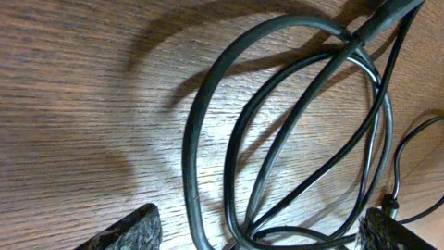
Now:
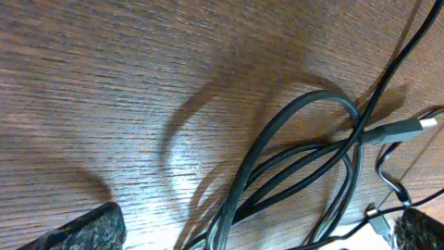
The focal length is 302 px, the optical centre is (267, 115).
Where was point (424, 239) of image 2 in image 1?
on the gripper
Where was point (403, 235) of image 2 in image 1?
on the gripper
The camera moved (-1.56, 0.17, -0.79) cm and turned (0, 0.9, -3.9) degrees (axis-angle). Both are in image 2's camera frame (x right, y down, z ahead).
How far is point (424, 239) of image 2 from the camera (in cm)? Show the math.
Match in image 1: it moves with the camera, so can't triangulate
Depth by eye ≈ 8.2 cm
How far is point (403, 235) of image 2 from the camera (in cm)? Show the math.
Match in image 1: it moves with the camera, so can't triangulate
Depth by eye ≈ 9.3 cm
